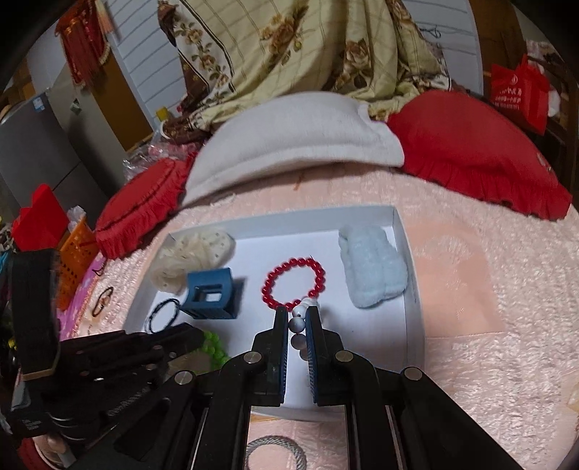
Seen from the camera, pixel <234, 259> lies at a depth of 286 mm.
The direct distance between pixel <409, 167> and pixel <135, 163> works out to 987 mm.
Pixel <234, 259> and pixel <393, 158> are 264 mm apart.
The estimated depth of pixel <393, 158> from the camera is 275 mm.
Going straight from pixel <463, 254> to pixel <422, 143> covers 203 mm.
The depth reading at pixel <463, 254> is 191 mm.
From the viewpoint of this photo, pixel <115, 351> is 106 mm away.
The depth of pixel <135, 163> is 723 mm.
